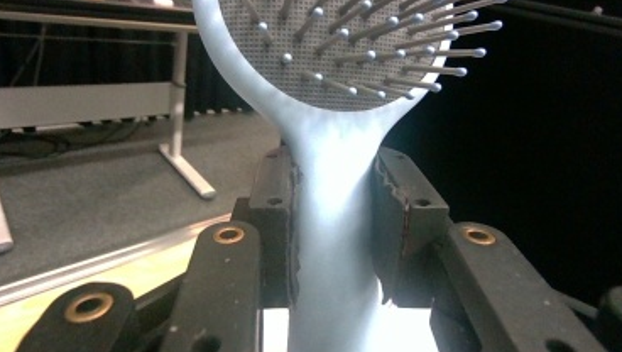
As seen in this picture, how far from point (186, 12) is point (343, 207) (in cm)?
106.0

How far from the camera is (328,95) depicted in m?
0.090

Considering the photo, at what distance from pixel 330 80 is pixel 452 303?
0.055 meters

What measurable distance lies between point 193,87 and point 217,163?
1.872 feet

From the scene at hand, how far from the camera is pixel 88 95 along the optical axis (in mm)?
1416

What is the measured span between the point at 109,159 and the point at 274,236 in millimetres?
1873

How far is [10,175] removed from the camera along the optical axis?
143.7 centimetres

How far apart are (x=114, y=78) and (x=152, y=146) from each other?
0.421 meters

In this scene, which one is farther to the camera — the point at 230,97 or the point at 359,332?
the point at 230,97

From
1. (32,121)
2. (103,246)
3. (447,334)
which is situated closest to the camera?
(447,334)

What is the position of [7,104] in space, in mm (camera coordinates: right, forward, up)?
(-1102, 1265, 261)

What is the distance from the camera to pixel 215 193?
63.22 inches

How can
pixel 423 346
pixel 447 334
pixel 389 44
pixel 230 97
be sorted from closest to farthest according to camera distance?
1. pixel 447 334
2. pixel 389 44
3. pixel 423 346
4. pixel 230 97

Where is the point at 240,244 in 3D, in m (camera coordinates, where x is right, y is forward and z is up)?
(-0.013, 0.067, -0.013)

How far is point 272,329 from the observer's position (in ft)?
1.188

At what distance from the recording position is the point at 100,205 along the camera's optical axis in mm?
1402

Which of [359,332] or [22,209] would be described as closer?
[359,332]

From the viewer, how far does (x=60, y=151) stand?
5.431 ft

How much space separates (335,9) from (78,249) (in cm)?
139.4

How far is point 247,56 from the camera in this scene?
8.5 cm

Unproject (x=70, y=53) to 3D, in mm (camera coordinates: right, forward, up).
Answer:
(-960, 1395, 489)

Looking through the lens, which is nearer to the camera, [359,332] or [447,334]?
[447,334]

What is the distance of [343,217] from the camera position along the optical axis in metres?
0.096
